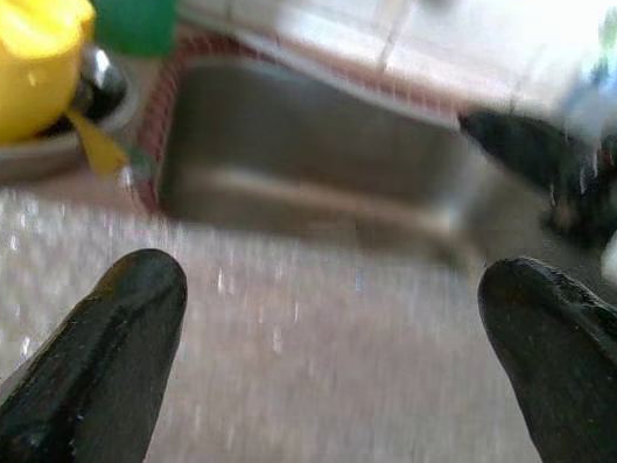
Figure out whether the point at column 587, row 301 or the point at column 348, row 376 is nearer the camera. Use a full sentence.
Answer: Of the point at column 348, row 376 and the point at column 587, row 301, the shallower in depth is the point at column 587, row 301.
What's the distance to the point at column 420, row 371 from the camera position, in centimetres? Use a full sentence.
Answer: Looking through the camera, the point at column 420, row 371 is about 17.7 cm away.
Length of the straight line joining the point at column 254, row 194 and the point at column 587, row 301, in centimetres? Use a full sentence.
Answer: From the point at column 254, row 194 to the point at column 587, row 301 it is 46.7 cm.
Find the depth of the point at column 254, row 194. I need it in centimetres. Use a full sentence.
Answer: The estimated depth of the point at column 254, row 194 from the camera is 52.9 cm.
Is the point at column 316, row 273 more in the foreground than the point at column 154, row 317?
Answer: no
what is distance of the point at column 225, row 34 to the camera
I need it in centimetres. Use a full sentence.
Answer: As far as I can tell, the point at column 225, row 34 is 45.5 cm from the camera.
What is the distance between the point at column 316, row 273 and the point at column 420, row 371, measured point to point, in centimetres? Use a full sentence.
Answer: The distance from the point at column 316, row 273 to the point at column 420, row 371 is 5.7 cm.
